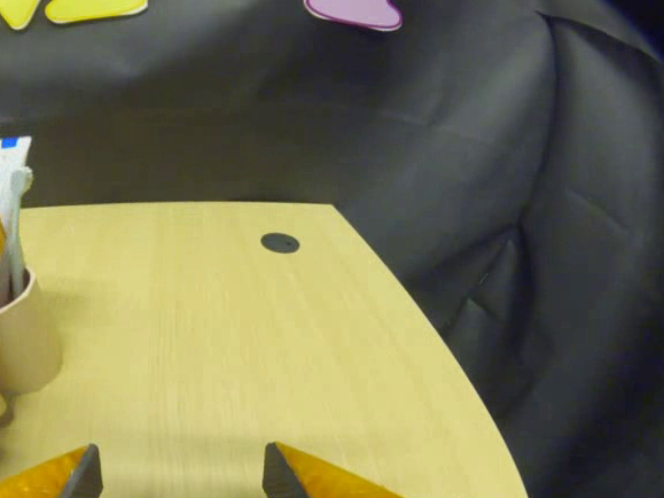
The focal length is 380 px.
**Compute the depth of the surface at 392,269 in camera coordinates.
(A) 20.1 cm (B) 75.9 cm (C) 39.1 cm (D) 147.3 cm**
(B) 75.9 cm

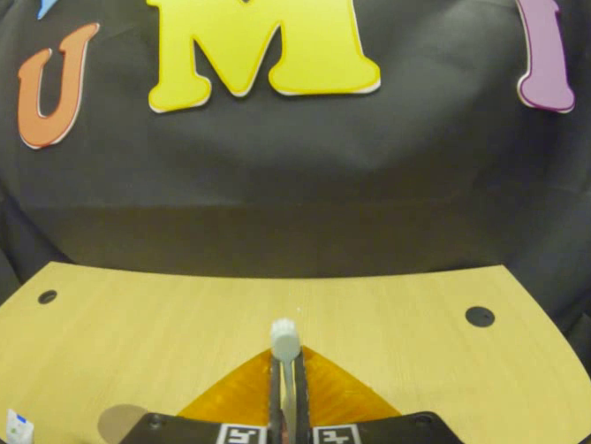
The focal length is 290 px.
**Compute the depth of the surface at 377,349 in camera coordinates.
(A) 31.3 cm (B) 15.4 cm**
(A) 31.3 cm

